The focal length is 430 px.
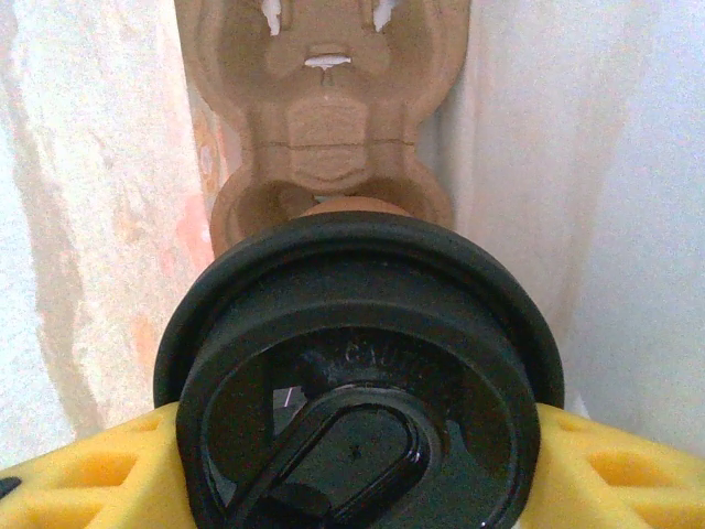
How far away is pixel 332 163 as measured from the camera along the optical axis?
7.07 inches

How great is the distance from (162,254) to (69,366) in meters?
0.052

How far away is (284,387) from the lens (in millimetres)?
79

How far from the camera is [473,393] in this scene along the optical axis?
0.252 ft

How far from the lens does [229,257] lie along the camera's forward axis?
8.2 centimetres

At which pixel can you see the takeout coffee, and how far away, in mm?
(358,321), 69 mm

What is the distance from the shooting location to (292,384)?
7.9cm

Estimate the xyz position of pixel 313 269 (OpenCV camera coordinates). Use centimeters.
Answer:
(-0.7, 0.0, 7.7)

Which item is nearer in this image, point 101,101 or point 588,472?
point 588,472

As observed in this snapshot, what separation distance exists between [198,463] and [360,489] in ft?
0.105

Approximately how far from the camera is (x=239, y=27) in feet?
0.557

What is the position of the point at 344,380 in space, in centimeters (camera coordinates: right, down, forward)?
(-0.2, 2.0, 7.7)

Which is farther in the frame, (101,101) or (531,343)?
(101,101)

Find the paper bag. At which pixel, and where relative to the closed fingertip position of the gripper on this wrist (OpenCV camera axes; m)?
(88, 222), offset (-0.072, -0.047, 0.021)

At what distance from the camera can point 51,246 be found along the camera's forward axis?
0.101m

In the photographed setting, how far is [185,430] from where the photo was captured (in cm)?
7.7

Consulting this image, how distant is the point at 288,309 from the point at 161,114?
11.2cm

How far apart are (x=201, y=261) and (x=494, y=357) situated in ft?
0.448

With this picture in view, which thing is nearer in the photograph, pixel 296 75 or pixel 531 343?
pixel 531 343
